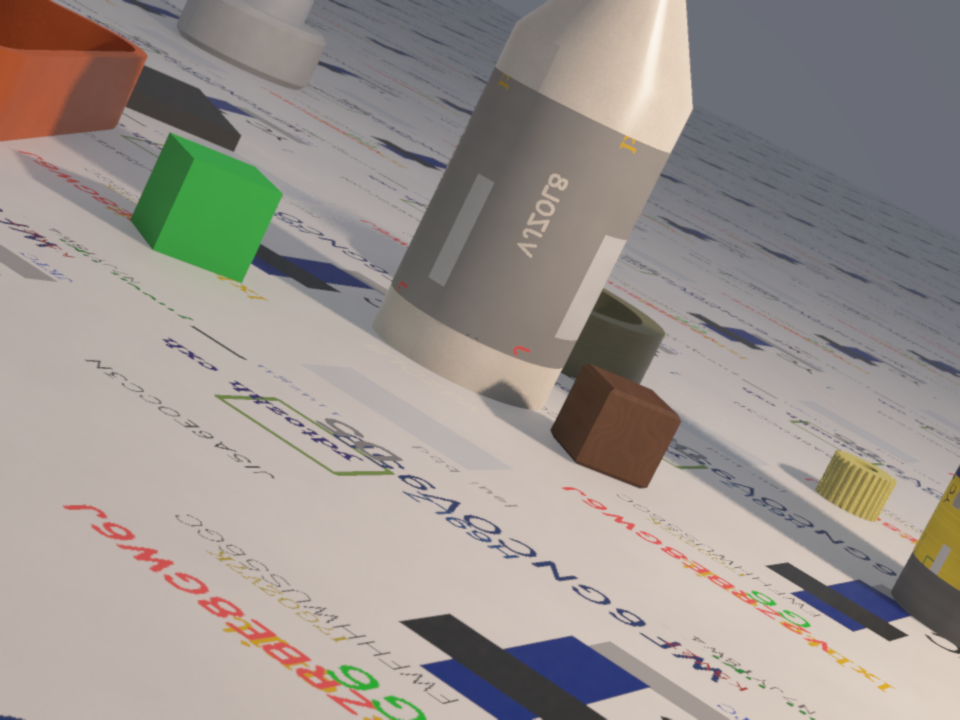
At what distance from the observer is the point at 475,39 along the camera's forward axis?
9.818 feet

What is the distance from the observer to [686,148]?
284.4 centimetres

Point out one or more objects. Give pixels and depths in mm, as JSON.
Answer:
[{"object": "cube", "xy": [205, 208], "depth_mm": 618}]

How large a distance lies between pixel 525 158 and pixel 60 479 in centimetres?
26.9

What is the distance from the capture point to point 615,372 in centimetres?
75.2

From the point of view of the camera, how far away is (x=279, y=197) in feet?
2.053

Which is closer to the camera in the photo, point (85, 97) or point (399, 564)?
point (399, 564)

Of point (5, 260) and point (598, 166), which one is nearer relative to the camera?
point (5, 260)

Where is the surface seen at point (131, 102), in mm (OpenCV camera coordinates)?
(-145, -107, 855)

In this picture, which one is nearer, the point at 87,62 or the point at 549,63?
the point at 549,63

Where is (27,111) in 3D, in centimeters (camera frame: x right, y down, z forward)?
(-14.9, -8.2, 67.6)

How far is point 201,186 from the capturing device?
0.615 meters

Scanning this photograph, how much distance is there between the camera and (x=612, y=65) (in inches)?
24.40

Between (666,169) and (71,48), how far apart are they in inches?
55.73

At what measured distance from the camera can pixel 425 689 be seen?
1.223ft

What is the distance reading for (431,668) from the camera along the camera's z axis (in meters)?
0.385

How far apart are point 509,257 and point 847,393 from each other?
1.595ft

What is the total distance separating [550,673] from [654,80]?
26.0 cm
